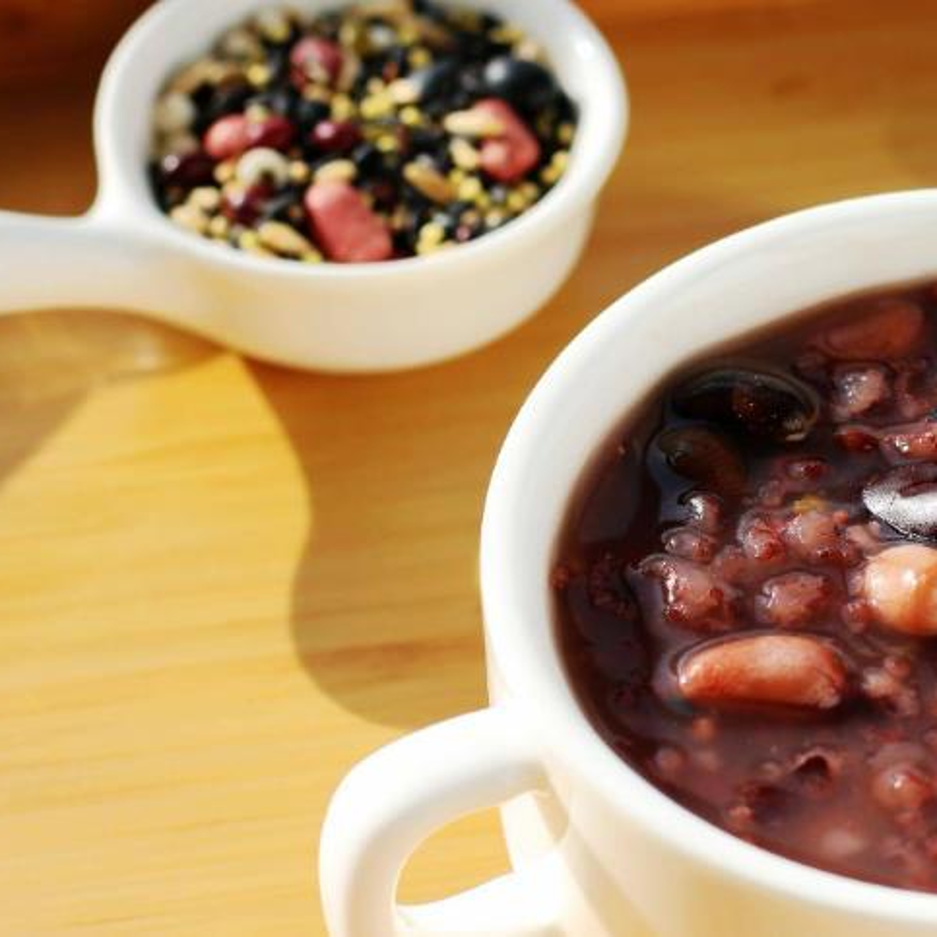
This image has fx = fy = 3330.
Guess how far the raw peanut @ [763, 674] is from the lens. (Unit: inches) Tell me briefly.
In this image, the depth of the raw peanut @ [763, 674] is roughly 13.4 in.

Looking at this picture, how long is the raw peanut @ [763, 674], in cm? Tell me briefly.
End to end, the raw peanut @ [763, 674] spans about 1.7 cm.

